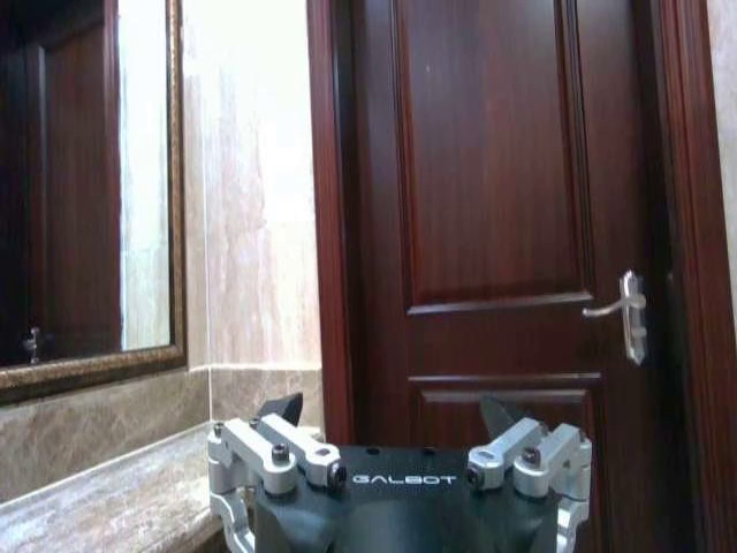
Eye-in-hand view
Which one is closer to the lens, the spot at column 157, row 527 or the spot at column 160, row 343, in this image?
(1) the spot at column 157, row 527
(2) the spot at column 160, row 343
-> (1)
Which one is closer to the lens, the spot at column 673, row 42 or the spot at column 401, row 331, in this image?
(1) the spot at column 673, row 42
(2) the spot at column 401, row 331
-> (1)
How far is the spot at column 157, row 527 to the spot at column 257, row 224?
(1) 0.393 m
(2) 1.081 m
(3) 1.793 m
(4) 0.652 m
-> (4)
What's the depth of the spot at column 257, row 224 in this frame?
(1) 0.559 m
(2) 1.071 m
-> (2)
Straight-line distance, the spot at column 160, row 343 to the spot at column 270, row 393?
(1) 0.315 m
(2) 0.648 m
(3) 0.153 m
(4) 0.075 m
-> (1)
